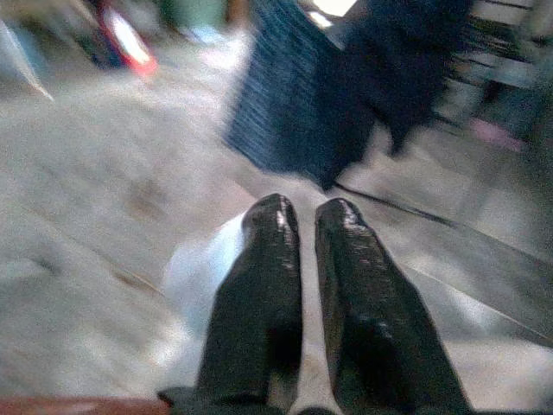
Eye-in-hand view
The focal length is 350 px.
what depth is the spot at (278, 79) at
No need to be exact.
About 568 millimeters.
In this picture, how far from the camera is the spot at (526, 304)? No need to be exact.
About 963 millimeters.
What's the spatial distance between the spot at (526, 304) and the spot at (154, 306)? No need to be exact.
About 1001 millimeters.
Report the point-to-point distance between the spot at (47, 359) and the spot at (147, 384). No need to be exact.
About 246 millimeters.
